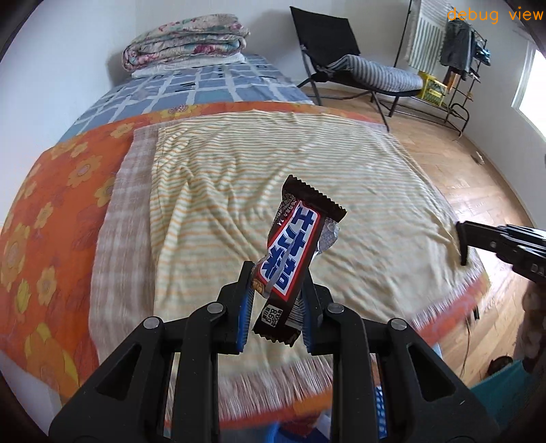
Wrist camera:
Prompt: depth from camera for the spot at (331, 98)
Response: approximately 149.5 centimeters

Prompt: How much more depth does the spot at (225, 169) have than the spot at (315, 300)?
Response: approximately 22.4 centimeters

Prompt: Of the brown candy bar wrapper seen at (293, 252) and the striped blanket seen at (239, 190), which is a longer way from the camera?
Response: the striped blanket

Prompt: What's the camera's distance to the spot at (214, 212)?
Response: approximately 25.6 centimeters

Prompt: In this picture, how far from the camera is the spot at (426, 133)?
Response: approximately 144.2 centimeters

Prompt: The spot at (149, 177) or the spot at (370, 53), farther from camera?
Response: the spot at (370, 53)

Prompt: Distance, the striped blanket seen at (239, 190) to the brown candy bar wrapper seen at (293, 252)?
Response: approximately 19.7 centimeters

